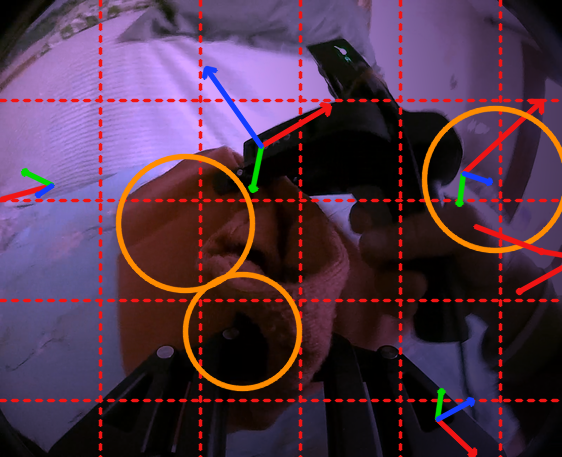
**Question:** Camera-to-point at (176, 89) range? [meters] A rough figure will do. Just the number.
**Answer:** 0.31

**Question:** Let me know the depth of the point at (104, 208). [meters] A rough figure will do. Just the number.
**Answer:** 0.30

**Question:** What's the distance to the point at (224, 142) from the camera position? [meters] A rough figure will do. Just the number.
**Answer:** 0.42

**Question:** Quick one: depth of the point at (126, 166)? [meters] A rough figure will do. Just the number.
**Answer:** 0.36

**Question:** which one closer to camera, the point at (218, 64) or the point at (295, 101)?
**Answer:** point at (218, 64)

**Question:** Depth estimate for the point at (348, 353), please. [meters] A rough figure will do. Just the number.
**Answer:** 0.07

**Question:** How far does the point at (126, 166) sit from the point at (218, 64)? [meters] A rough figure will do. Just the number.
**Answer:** 0.28

